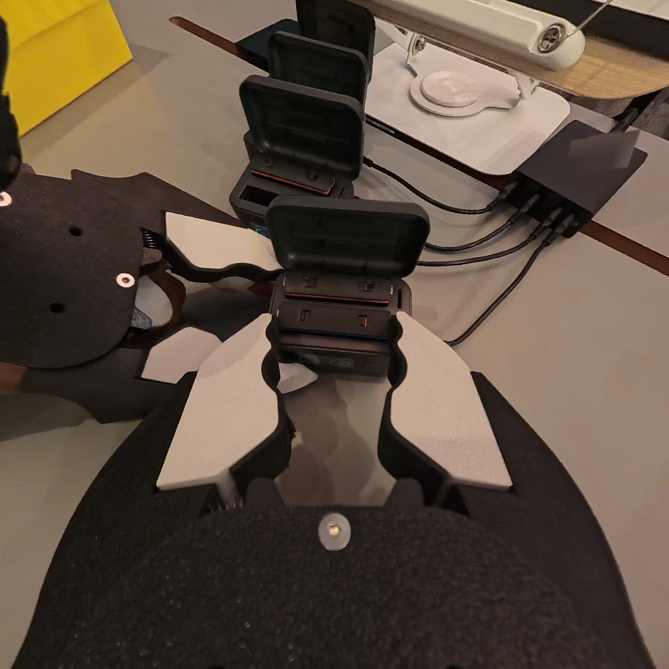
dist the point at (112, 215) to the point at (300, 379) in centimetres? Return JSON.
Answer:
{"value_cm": 11}
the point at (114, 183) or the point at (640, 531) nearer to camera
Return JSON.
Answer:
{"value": "point at (114, 183)"}
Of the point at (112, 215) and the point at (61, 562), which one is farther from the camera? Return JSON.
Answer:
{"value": "point at (112, 215)"}
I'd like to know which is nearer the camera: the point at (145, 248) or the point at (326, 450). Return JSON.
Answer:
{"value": "point at (145, 248)"}
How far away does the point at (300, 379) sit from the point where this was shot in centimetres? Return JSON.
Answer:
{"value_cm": 16}
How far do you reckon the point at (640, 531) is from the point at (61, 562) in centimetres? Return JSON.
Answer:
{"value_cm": 25}
